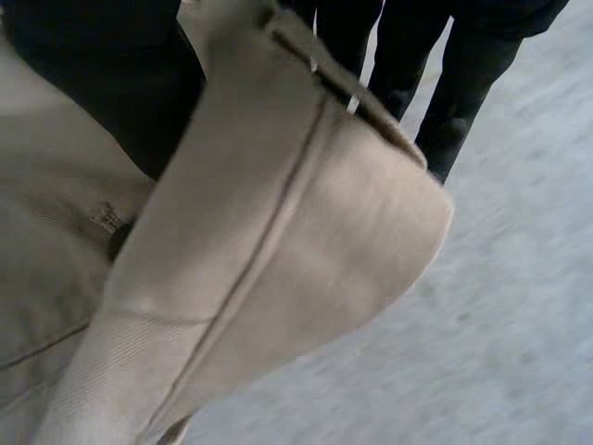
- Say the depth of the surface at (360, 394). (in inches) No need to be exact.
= 20
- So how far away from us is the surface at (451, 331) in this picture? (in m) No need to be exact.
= 0.51
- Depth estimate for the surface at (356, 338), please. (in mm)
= 510
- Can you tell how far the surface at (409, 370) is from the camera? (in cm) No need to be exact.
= 51
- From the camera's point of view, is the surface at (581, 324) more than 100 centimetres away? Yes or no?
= No.
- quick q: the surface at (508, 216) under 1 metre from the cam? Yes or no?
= Yes.
